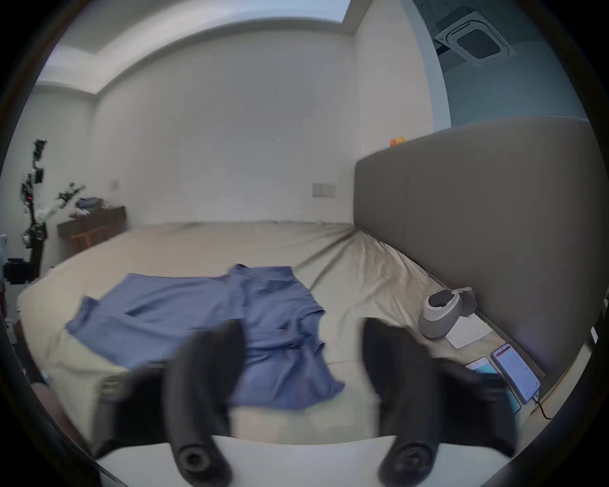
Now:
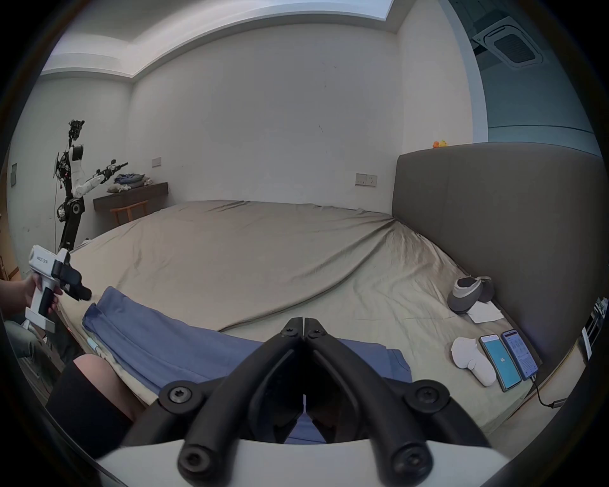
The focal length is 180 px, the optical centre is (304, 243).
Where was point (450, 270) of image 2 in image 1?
[421, 282]
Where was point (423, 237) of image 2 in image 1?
[387, 245]
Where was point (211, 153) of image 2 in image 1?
[164, 173]
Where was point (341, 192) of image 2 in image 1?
[298, 205]
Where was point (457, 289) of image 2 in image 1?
[429, 310]
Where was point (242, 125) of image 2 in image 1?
[194, 141]
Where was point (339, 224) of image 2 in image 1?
[293, 240]
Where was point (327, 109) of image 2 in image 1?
[280, 118]
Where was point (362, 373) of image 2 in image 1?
on the gripper
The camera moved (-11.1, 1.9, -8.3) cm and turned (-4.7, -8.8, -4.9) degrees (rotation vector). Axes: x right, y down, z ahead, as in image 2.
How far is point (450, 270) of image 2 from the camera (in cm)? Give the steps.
In image 1: (421, 282)
Lens distortion: too large to triangulate
Depth ≈ 52.8 cm
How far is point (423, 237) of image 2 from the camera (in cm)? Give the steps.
In image 1: (387, 245)
Lens distortion: too large to triangulate
Depth ≈ 84.3 cm
